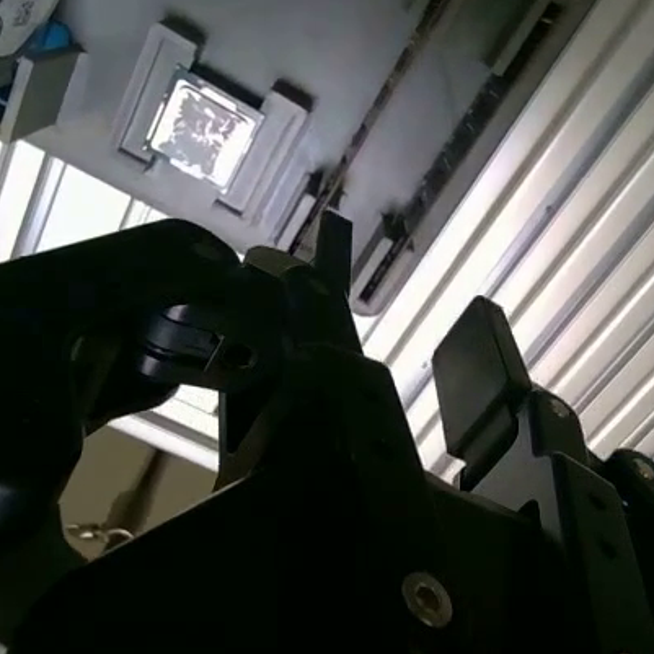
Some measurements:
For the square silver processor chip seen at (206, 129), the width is 36 millimetres.
